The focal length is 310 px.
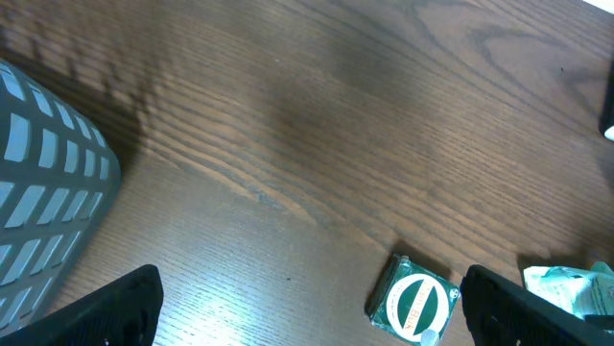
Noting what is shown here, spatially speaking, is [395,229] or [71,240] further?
[395,229]

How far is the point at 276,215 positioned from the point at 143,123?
15.3cm

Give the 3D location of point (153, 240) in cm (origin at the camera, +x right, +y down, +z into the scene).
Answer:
(-14.0, 6.0, 27.8)

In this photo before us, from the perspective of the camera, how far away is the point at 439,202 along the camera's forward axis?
309mm

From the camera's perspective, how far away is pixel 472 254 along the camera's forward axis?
305 millimetres

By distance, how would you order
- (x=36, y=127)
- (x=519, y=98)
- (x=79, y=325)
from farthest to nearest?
1. (x=519, y=98)
2. (x=36, y=127)
3. (x=79, y=325)

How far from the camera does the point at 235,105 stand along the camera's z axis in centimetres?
30.3

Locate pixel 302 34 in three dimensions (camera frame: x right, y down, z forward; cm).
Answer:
(-0.7, -14.3, 32.0)

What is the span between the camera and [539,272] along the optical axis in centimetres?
30.2

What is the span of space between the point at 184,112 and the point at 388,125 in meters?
0.20

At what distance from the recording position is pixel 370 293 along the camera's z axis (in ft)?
0.95

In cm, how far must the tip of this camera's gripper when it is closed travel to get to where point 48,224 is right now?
18.8

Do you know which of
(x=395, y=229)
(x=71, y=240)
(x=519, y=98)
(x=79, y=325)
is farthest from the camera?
(x=519, y=98)

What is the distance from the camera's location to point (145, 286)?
8.7 cm

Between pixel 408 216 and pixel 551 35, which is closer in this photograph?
pixel 408 216

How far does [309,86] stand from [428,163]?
0.469 ft

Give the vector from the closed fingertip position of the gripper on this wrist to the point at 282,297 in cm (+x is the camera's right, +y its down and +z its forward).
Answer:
(-2.4, 7.8, 18.6)

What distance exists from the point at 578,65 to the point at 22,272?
53.8 centimetres

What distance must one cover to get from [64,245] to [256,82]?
209 millimetres

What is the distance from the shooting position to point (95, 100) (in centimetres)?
29.0

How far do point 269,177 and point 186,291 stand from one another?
0.410 ft

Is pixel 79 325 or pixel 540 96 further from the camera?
pixel 540 96

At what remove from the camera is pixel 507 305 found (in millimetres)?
72

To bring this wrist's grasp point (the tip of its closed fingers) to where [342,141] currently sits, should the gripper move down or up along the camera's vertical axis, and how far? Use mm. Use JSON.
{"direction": "up", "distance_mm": 65}

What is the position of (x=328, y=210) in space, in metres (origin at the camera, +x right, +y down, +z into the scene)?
(0.018, 0.035, 0.297)

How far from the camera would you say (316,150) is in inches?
11.97

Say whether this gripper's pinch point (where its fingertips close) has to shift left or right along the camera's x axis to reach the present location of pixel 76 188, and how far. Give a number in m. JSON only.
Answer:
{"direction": "left", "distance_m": 0.151}
